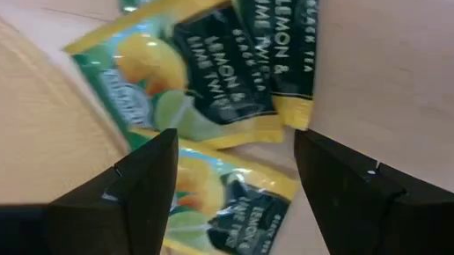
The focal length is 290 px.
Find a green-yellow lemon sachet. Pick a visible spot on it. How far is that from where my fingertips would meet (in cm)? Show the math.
Where the fingertips would meet: at (243, 145), depth ≈ 10.9 cm
Green-yellow lemon sachet: at (168, 65), depth ≈ 11.2 cm
Ahead = object depth - fingertip depth = 11.2 - 10.9 = 0.3 cm
Right of the fingertips ≈ -2.9 cm
Down from the fingertips ≈ -3.1 cm
Total distance = sqrt(ahead^2 + right^2 + down^2) = sqrt(0.3^2 + (-2.9)^2 + (-3.1)^2) = 4.3 cm
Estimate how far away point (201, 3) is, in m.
0.103
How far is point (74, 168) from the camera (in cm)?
16.1
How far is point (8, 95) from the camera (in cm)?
16.2
